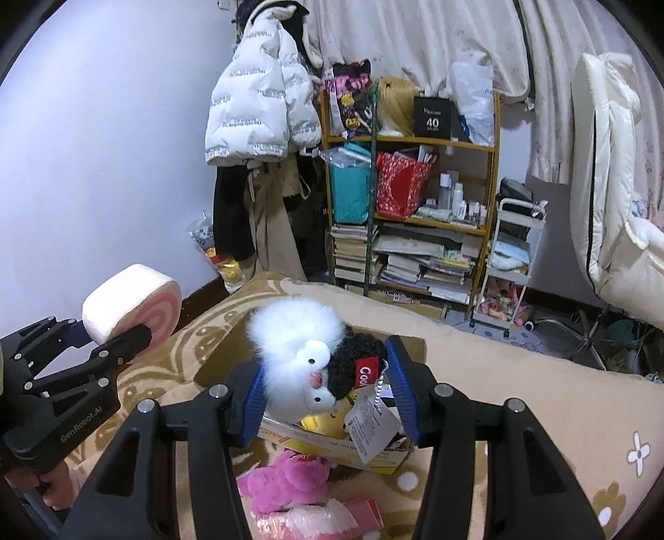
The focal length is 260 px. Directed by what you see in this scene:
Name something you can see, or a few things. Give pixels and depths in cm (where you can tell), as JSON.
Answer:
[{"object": "pink plush", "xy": [286, 482], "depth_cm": 21.1}, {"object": "white puffer jacket", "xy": [253, 112], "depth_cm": 69.8}, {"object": "pink wrapped packet", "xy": [328, 517]}, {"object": "wooden shelf", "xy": [490, 183]}, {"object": "small white cart", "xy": [515, 266], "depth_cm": 80.7}, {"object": "paper tag", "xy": [372, 424]}]

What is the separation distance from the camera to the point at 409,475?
0.233 meters

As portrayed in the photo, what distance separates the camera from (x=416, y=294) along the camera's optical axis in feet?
3.746

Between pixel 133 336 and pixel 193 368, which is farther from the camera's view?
pixel 193 368

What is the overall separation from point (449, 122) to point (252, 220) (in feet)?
3.000

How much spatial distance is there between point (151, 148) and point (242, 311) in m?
0.926

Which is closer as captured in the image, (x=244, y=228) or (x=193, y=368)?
(x=193, y=368)

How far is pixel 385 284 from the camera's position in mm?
1155

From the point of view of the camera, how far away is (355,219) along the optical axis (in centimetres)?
105.2

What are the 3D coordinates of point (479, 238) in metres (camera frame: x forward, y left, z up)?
(0.914, -0.605, 0.150)

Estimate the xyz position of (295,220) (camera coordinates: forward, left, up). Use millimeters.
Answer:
(1194, 171, 260)

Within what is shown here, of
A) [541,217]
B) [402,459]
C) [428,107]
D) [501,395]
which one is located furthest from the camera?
[428,107]

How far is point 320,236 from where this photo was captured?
1.236m

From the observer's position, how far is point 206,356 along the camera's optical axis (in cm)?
43.2

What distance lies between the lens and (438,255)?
101.3 cm

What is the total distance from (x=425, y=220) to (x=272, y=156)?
62.2 centimetres

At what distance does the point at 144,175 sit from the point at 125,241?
308 mm

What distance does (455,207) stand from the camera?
938 mm
